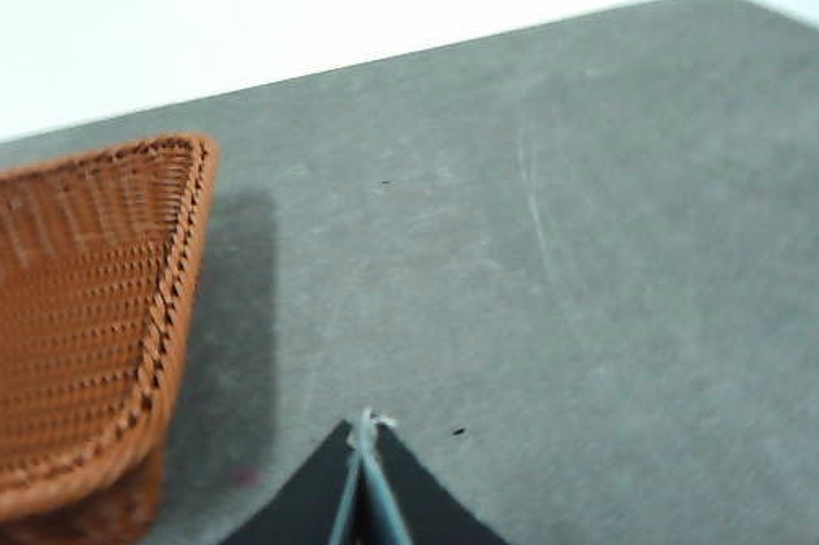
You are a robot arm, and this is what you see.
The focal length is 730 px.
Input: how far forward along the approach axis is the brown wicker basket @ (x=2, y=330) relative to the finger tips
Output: Roughly 25.1 cm.
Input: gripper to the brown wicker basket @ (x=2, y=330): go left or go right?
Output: The answer is left.
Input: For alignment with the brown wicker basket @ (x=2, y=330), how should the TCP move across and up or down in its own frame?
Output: Move the gripper 19.9 cm to the left and 9.0 cm down.
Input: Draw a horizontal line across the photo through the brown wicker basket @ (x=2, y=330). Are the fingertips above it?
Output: No.
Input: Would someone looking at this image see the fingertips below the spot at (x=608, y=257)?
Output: Yes.
